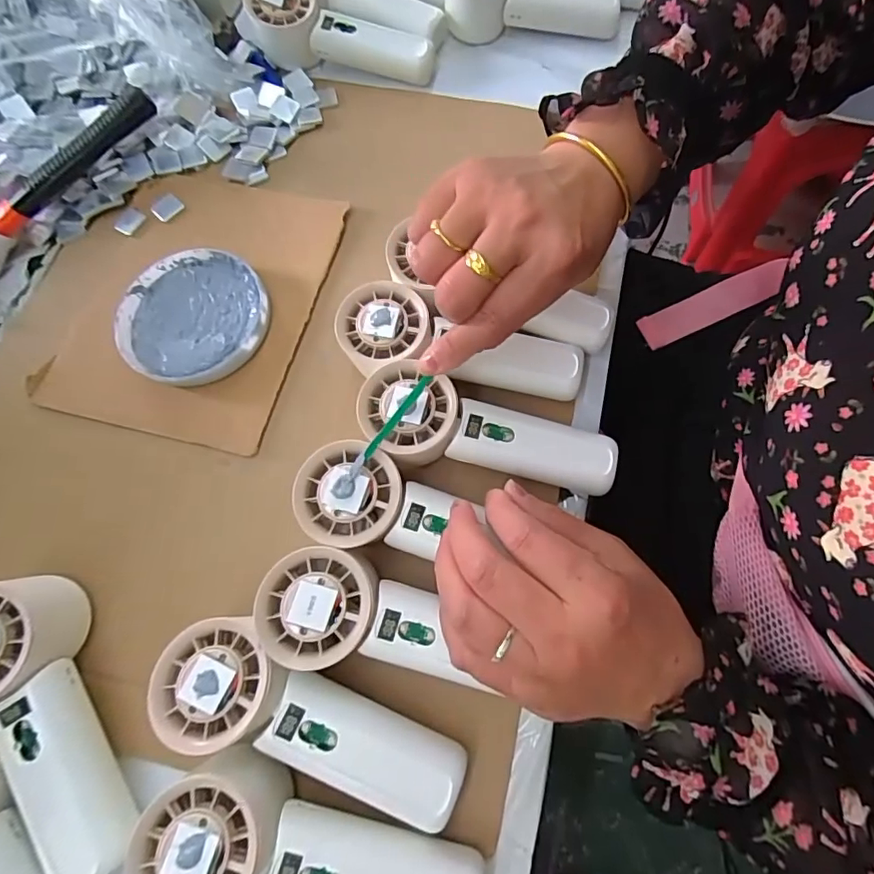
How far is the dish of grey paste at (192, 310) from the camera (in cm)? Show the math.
Edges: (114, 321), (270, 321)
True span ≈ 11.2 cm
Span in pixels = 270 − 114 = 156 px
Focal length ≈ 530 px
Depth = focal length × true span / span in pixels = 530 × 11.2 / 156 = 38.1 cm
